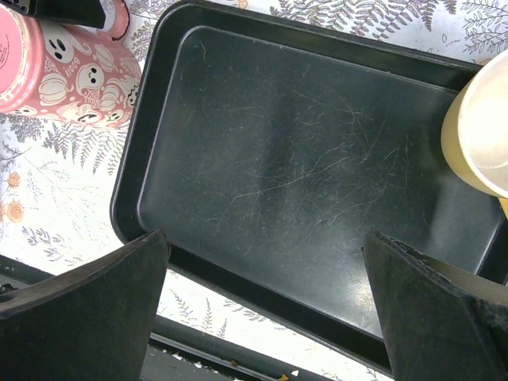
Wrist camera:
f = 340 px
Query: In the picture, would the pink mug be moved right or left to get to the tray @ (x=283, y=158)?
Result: right
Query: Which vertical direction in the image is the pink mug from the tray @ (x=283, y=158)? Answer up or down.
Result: up
